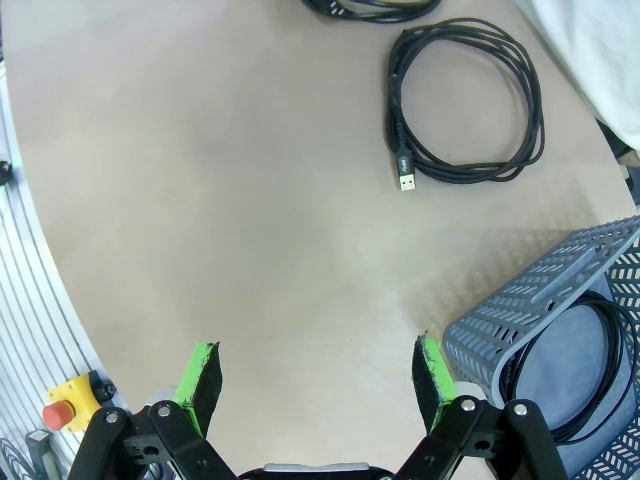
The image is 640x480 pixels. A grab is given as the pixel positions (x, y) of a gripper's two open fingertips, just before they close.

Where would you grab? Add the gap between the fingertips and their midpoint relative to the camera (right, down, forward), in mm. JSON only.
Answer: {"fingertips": [[372, 104], [409, 102]], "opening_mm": 35, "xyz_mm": [65, -132, 307]}

